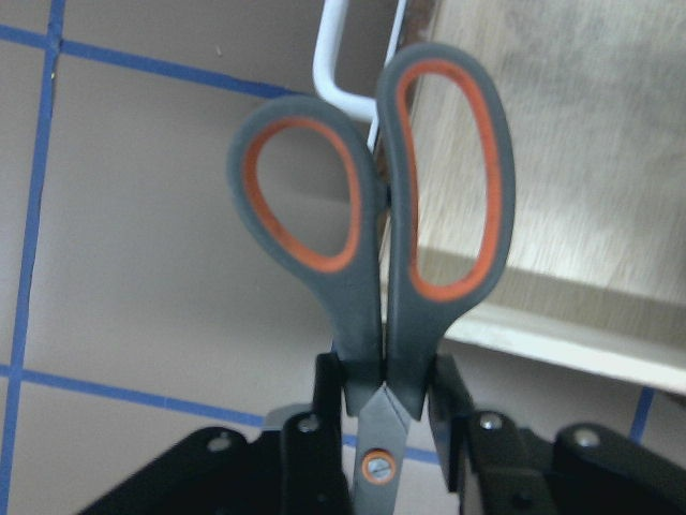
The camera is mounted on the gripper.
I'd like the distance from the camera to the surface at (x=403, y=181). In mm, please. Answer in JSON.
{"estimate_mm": 135}

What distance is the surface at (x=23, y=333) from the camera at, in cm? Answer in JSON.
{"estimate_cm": 37}

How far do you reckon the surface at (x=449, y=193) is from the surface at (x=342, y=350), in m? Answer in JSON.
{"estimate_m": 0.18}

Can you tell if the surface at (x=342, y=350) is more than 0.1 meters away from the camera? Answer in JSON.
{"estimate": true}

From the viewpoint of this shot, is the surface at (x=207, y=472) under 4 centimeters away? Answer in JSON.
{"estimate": false}

